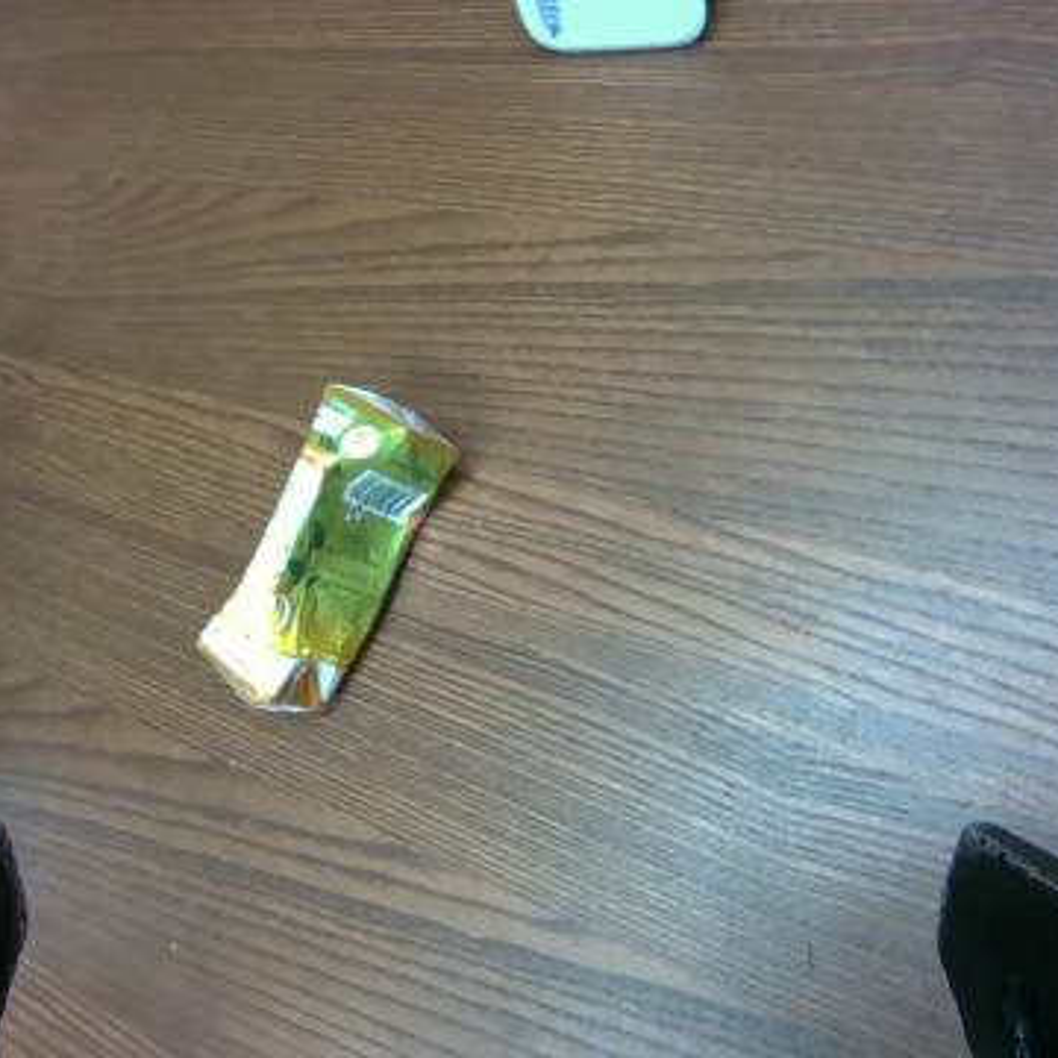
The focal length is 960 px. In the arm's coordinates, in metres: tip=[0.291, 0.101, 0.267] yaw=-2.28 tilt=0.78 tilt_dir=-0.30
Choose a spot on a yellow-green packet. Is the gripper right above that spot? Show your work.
Yellow-green packet: at (286, 633)
Going straight down, the gripper lands at: (756, 814)
Offset right in the picture ≈ -0.174 m
Offset up in the picture ≈ 0.068 m
Picture right, in the arm's axes = (cos(yaw), sin(yaw)) = (cos(-2.28), sin(-2.28)) = (-0.651, -0.759)
Picture up, in the arm's axes = (-sin(yaw), cos(yaw)) = (0.759, -0.651)
Move = offset right * picture right + offset up * picture up = -0.174 * (-0.651, -0.759) + 0.068 * (0.759, -0.651) = (0.165, 0.088) m
Target = tip + move = (0.291, 0.101) + (0.165, 0.088) = (0.456, 0.189) m
Distance to move = sqrt(0.165^2 + 0.088^2) = 0.187 m
Lined up (within 0.02 m)? 0.187 >= 0.02, so no
